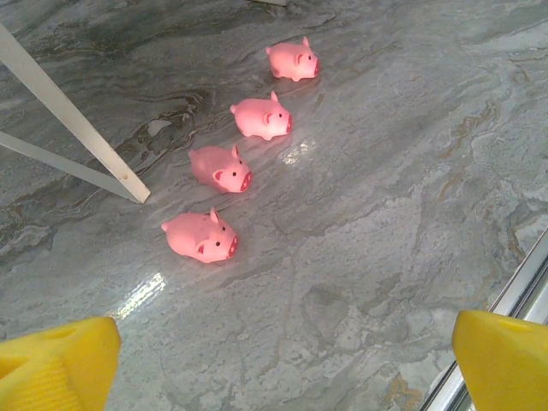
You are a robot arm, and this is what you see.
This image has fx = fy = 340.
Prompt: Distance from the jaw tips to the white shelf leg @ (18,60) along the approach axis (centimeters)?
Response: 10.0 cm.

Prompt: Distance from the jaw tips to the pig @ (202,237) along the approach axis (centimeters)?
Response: 11.8 cm.

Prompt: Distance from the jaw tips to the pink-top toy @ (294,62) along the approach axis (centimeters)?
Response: 25.7 cm.

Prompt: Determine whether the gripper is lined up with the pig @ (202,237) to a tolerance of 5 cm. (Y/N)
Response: N.

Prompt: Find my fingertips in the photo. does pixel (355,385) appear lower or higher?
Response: Lower.

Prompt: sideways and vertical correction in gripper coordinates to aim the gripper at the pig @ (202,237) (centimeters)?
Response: Left 5.2 cm / down 4.0 cm.

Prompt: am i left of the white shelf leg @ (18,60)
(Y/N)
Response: N.

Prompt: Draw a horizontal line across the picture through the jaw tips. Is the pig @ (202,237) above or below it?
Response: Above.

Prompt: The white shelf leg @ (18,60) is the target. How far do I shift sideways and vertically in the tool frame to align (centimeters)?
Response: Left 12.5 cm / up 6.6 cm.

